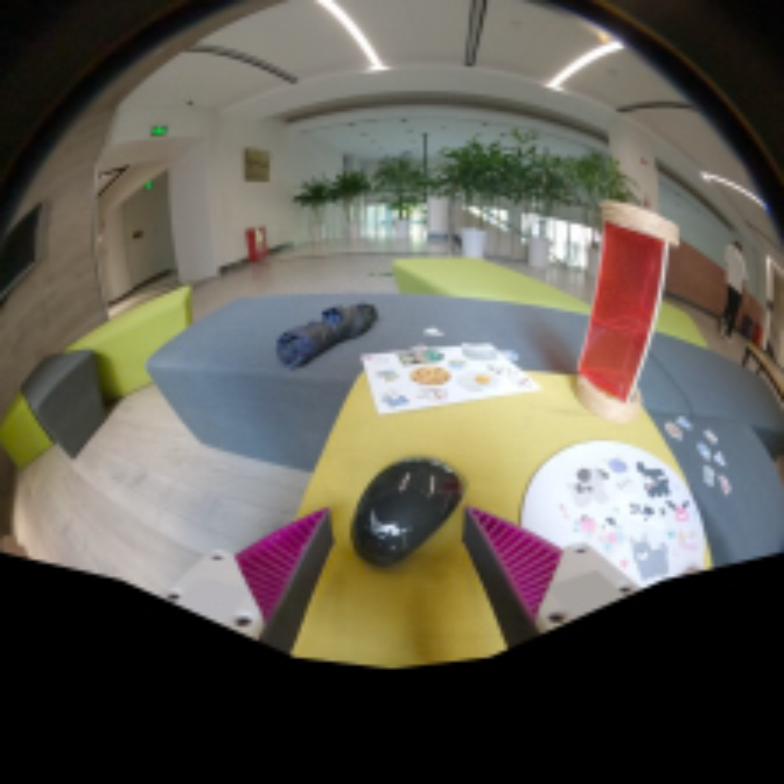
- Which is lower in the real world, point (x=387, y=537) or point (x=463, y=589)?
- point (x=463, y=589)
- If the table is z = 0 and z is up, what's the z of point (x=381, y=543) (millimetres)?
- about 24 mm
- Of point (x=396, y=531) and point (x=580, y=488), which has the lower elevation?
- point (x=580, y=488)
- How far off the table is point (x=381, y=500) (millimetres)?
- about 32 mm
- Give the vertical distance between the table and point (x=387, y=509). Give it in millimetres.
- about 31 mm
